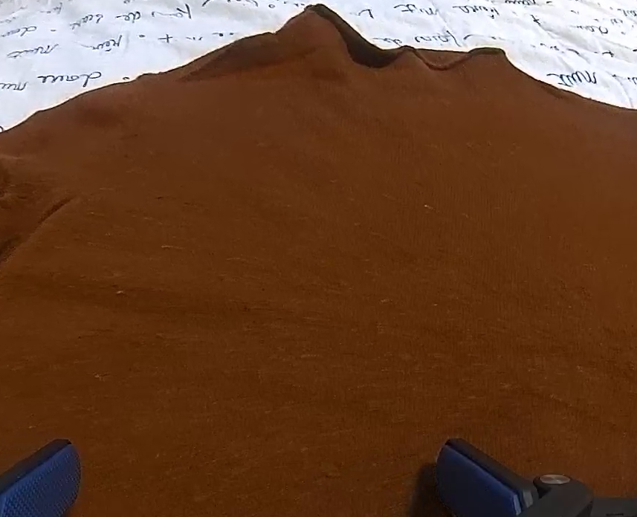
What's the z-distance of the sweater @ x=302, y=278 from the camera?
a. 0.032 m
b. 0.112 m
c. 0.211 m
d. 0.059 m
c. 0.211 m
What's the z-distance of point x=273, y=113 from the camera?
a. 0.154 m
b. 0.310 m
b. 0.310 m
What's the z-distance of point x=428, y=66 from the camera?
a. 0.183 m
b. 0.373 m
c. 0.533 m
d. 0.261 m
b. 0.373 m
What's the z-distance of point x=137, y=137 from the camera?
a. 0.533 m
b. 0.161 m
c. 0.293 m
c. 0.293 m
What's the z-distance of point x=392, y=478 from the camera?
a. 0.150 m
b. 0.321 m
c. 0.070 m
a. 0.150 m
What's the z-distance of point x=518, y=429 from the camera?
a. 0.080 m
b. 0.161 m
b. 0.161 m
